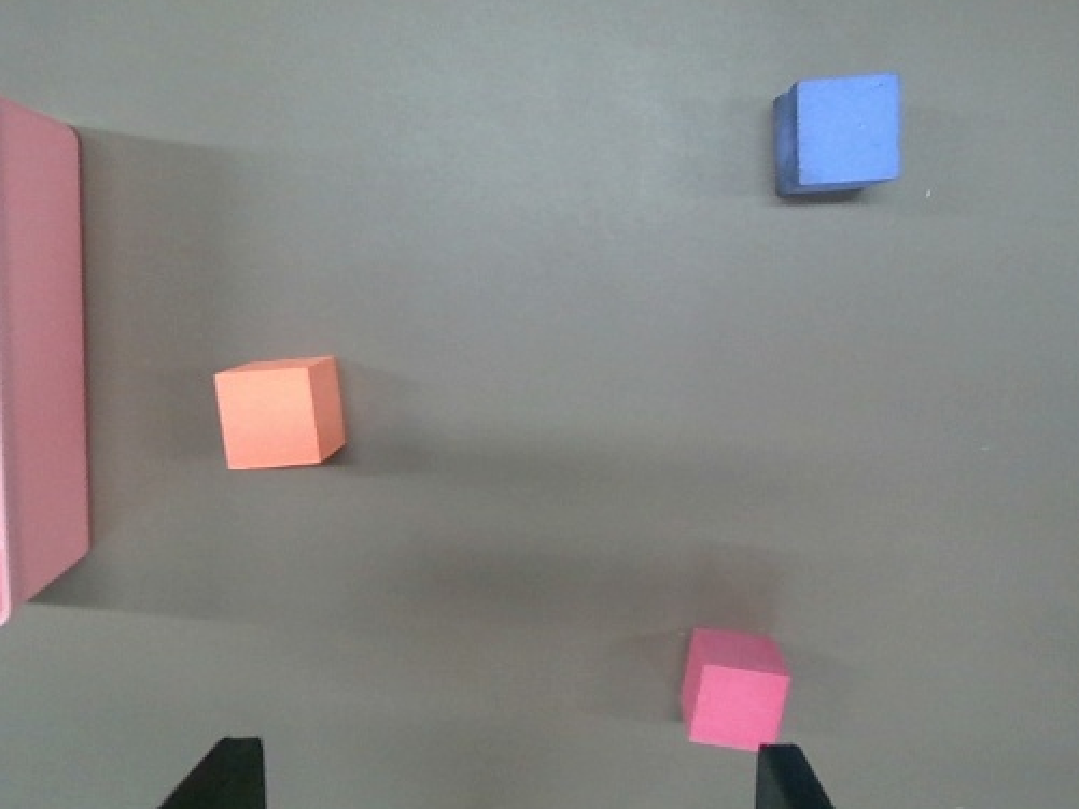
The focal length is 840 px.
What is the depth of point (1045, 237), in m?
0.548
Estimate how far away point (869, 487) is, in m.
0.586
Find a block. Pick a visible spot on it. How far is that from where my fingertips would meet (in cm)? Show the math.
Where the fingertips would meet: pixel (514, 761), depth ≈ 16.4 cm
Block: pixel (834, 123), depth ≈ 47.9 cm
Ahead = object depth - fingertip depth = 47.9 - 16.4 = 31.5 cm
Right of the fingertips ≈ 16.5 cm
Down from the fingertips ≈ -24.9 cm
Total distance = √(ahead² + right² + down²) = √(31.5² + 16.5² + (-24.9)²) = 43.4 cm
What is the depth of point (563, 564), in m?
0.603
